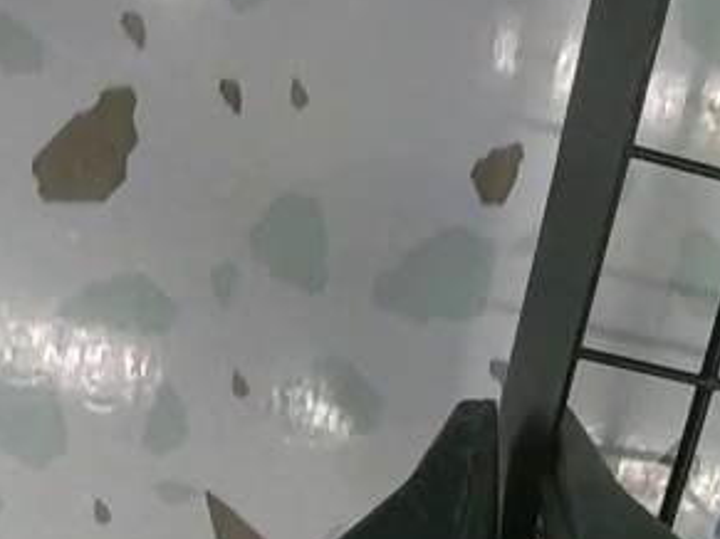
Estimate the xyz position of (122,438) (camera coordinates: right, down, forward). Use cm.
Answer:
(-4.5, 3.3, 19.7)

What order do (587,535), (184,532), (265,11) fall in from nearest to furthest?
(587,535) → (265,11) → (184,532)

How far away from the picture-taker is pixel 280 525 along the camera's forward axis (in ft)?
0.653

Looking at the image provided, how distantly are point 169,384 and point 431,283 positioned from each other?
0.054 meters

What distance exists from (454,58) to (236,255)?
54 millimetres

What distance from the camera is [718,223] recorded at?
18.1 centimetres

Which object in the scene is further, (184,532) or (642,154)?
(184,532)

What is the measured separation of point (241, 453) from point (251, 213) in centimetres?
4.8

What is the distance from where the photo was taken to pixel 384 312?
0.620 feet

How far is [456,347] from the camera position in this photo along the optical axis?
19.0 cm

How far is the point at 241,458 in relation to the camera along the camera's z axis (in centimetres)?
19.7

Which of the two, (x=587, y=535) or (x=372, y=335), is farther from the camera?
(x=372, y=335)

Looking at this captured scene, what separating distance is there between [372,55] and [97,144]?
52 mm

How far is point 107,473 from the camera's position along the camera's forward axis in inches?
7.83

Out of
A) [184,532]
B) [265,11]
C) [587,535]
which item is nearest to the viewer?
[587,535]

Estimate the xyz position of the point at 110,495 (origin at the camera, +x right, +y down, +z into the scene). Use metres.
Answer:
(-0.048, 0.045, 0.200)

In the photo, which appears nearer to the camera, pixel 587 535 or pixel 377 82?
pixel 587 535

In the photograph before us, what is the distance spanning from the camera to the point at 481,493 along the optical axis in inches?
4.21

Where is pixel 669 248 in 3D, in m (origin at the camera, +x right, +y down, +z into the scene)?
(0.060, -0.004, 0.183)

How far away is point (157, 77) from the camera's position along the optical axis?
7.19 inches

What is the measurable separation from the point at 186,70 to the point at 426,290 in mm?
59

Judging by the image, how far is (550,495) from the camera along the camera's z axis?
105 millimetres
